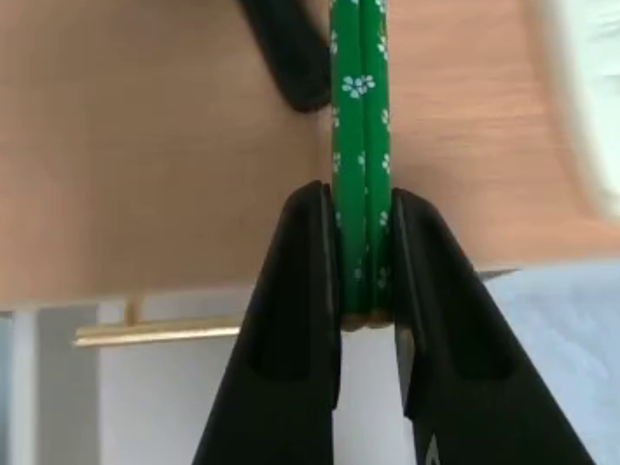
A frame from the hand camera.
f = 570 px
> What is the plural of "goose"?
The plural of "goose" is "geese".
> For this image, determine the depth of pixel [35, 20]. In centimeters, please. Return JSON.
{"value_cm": 20.7}
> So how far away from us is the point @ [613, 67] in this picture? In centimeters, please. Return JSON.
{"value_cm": 20.7}
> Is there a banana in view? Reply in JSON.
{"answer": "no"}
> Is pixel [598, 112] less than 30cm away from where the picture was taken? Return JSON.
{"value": true}
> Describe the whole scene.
Two black gripper fingers hold slim green sticks decorated with white flowers over the edge of a wooden surface. A dark handle-like object and a blurry white object lie on the surface. Below the edge are a gold-coloured bar on a pale front and a bluish-white area to the right.
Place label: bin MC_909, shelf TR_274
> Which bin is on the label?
Bin MC_909
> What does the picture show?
A black gripper holds a pair of green sticks with a white flower pattern, near the edge of a wooden surface.
